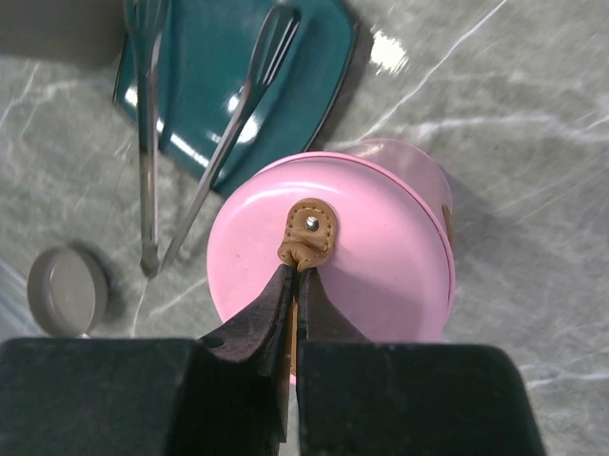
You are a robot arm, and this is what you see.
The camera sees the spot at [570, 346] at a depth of 28 cm.
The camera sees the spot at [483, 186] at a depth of 27 cm.
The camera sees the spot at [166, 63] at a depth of 31 cm.
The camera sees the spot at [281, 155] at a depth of 29 cm.
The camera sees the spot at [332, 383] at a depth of 3 cm.
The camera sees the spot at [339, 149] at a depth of 30 cm.
